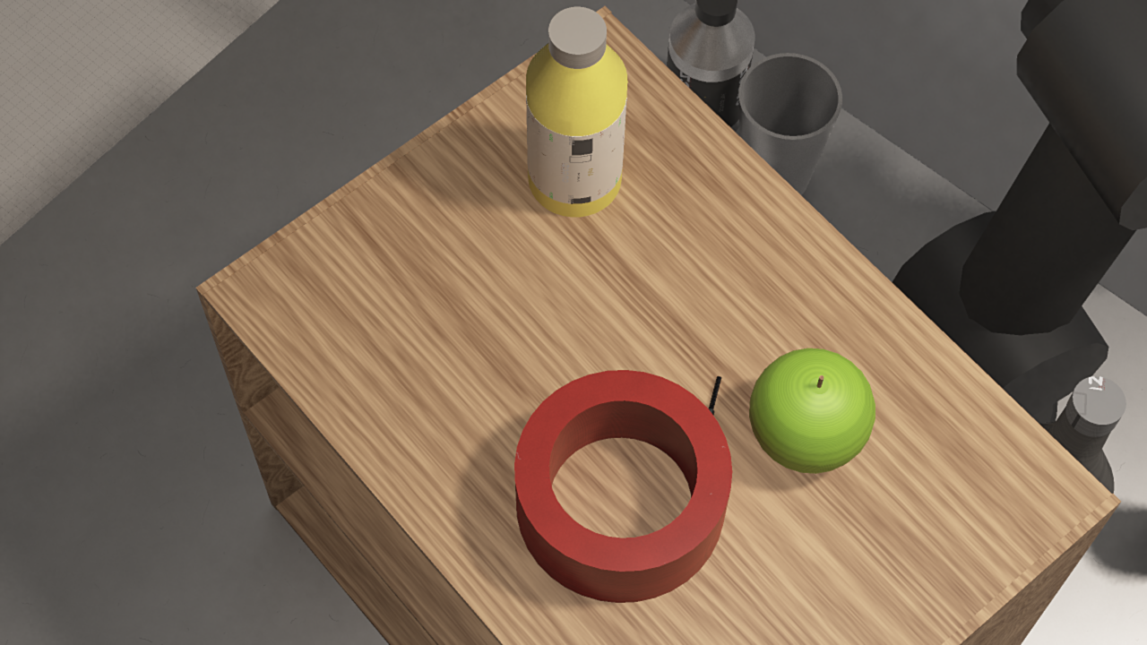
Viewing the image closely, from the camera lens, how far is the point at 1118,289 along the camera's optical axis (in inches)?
64.19

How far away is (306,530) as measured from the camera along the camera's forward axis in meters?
1.361

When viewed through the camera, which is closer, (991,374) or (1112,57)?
(1112,57)

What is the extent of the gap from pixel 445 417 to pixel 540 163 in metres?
0.150

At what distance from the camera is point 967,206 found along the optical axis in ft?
4.903

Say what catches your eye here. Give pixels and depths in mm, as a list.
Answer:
- cup (789,110): 1473 mm
- bottle (712,54): 1420 mm

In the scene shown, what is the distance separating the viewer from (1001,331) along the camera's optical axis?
123.0 cm

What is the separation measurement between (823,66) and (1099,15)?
38.5 cm

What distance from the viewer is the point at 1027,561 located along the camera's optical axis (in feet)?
3.336

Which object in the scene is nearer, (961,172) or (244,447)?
(244,447)

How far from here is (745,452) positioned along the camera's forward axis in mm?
1044

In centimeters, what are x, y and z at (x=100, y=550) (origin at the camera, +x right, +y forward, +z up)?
(-33.3, 135.9, -16.1)

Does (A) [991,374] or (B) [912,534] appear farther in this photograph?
(A) [991,374]

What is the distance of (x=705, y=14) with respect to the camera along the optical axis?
4.586 ft

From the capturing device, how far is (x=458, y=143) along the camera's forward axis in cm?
113.2

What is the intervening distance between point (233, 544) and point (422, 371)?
0.361 metres

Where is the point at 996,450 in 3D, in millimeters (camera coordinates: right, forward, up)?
(229, 1046, -69)

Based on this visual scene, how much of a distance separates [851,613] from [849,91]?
2.571 feet
